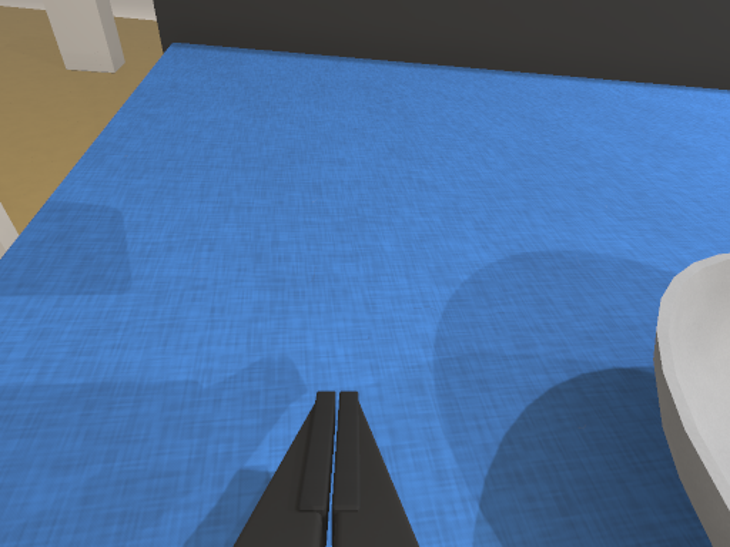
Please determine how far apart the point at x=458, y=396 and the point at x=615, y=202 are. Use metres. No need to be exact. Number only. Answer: 0.21
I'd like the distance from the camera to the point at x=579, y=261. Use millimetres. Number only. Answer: 212
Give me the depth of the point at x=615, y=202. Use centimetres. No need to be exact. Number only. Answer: 27
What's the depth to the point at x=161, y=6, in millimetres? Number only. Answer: 411
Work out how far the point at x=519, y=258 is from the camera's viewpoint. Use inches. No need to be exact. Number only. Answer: 8
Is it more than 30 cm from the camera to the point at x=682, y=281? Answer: no
